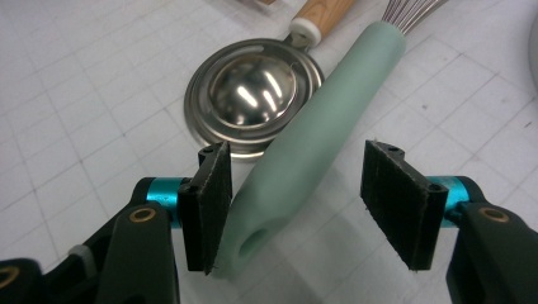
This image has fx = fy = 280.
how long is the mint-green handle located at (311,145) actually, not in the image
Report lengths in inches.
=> Around 5.4 inches.
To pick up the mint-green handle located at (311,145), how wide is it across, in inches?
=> Around 1.0 inches.
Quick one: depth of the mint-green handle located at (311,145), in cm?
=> Around 10.8 centimetres.
